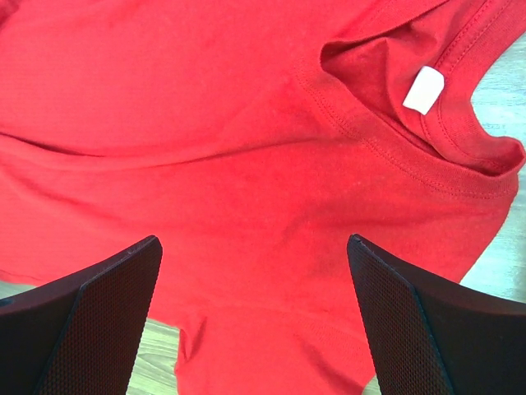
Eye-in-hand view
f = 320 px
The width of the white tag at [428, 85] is 16 millimetres.
